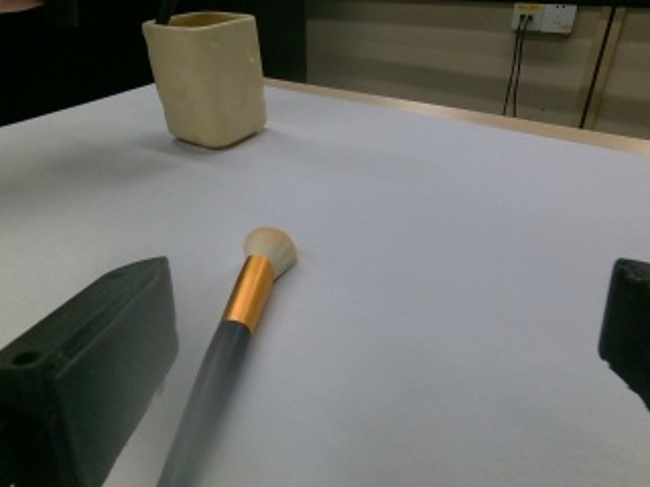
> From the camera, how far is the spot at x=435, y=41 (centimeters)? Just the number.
146.7
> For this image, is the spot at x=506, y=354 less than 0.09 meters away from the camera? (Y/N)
N
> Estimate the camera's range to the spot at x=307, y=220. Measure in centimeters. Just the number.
31.4
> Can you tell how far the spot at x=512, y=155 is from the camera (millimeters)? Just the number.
384
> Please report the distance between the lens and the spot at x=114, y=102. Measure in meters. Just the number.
0.581
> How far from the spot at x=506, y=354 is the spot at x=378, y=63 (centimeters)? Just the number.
158.8
